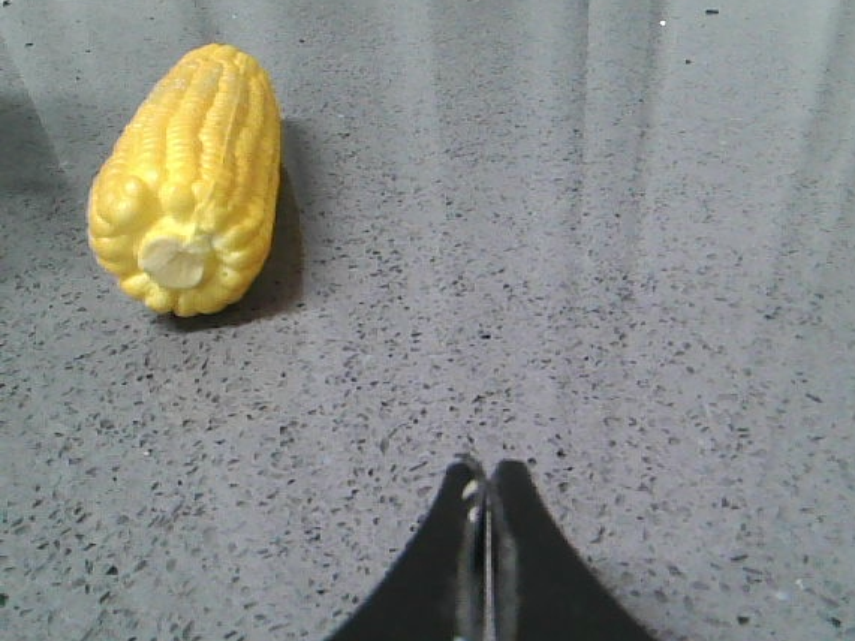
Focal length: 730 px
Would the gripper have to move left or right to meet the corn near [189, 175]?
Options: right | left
left
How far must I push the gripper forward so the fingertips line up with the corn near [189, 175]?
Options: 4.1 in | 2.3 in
4.1 in
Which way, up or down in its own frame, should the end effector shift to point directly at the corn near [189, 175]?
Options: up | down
up
